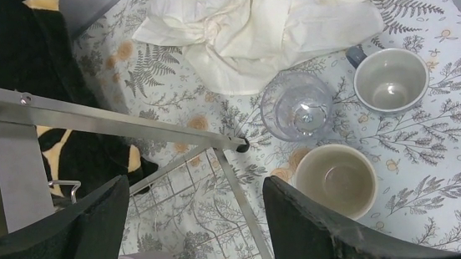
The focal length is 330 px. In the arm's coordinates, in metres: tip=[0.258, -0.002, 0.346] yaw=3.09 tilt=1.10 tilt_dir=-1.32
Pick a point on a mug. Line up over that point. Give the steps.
Mug: pixel (334, 174)
Going straight down, the gripper lands at: (321, 184)
Offset right in the picture ≈ 0.015 m
Offset up in the picture ≈ 0.014 m
Picture right, in the arm's axes = (cos(yaw), sin(yaw)) = (cos(3.09), sin(3.09)) = (-0.999, 0.052)
Picture up, in the arm's axes = (-sin(yaw), cos(yaw)) = (-0.052, -0.999)
Move = offset right × picture right + offset up × picture up = 0.015 × (-0.999, 0.052) + 0.014 × (-0.052, -0.999) = (-0.016, -0.013) m
Goal = tip + move = (0.258, -0.002) + (-0.016, -0.013) = (0.242, -0.015) m
Distance to move = √((-0.016)² + (-0.013)²) = 0.021 m
Lined up before the move (within 0.02 m)? 0.021 ≥ 0.02, so no
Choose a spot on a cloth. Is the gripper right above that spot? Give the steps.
Cloth: pixel (253, 5)
Going straight down, the gripper lands at: (321, 184)
Offset right in the picture ≈ -0.070 m
Offset up in the picture ≈ 0.246 m
Picture right, in the arm's axes = (cos(yaw), sin(yaw)) = (cos(3.09), sin(3.09)) = (-0.999, 0.052)
Picture up, in the arm's axes = (-sin(yaw), cos(yaw)) = (-0.052, -0.999)
Move = offset right × picture right + offset up × picture up = -0.070 × (-0.999, 0.052) + 0.246 × (-0.052, -0.999) = (0.057, -0.249) m
Goal = tip + move = (0.258, -0.002) + (0.057, -0.249) = (0.315, -0.251) m
Distance to move = √(0.057² + (-0.249)²) = 0.255 m
Lined up (within 0.02 m)? 0.255 ≥ 0.02, so no
